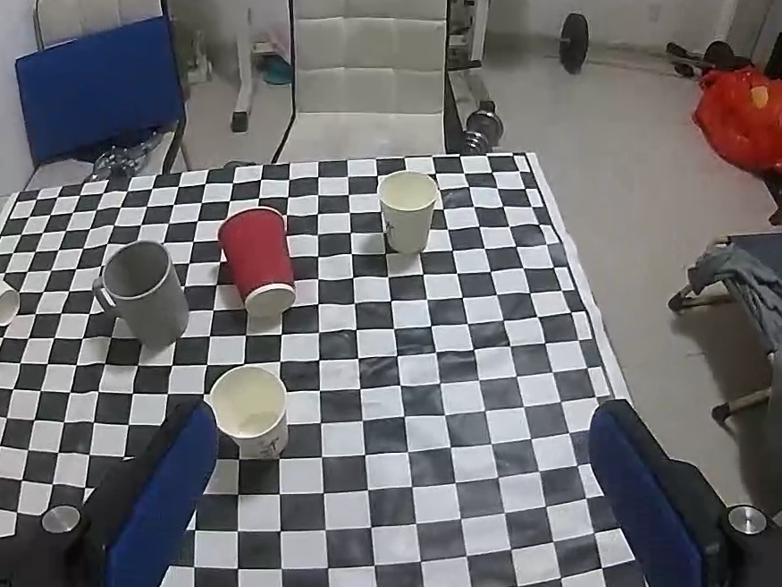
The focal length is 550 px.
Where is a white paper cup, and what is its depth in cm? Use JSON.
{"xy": [407, 193], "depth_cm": 68.1}
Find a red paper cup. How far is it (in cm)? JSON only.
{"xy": [254, 237], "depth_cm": 63.5}
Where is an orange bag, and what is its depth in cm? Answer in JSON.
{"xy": [760, 124], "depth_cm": 191.4}
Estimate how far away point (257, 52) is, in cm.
233.2
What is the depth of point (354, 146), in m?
1.368
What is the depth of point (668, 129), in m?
2.288
